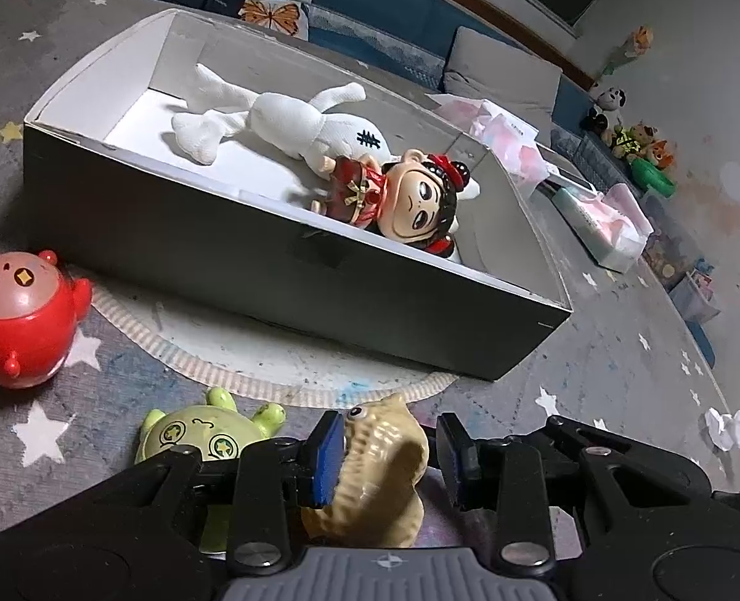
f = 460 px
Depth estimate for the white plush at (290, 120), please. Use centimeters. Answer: 29.1 cm
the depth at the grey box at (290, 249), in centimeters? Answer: 18.4 cm
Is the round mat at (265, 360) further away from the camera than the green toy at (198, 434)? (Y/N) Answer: Y
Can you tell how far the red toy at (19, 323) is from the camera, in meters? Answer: 0.116 m
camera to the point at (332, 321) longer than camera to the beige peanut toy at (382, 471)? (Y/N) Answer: Y
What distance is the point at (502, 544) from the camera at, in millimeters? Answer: 61 mm
